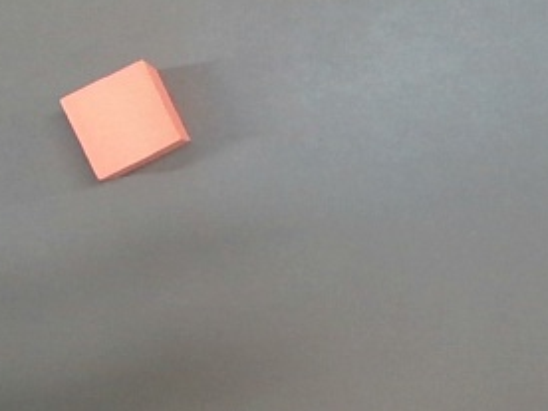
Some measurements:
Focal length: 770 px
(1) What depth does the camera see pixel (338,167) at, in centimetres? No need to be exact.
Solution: I'd estimate 57 centimetres.
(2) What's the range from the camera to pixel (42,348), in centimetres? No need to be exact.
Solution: Roughly 59 centimetres.
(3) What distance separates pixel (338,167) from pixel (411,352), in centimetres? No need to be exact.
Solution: My estimate is 15 centimetres.
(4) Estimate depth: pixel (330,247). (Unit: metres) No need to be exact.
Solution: 0.57 metres, roughly.
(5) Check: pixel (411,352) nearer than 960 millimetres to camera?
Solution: Yes
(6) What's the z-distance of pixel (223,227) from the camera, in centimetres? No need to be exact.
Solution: Pixel (223,227) sits about 58 centimetres away.
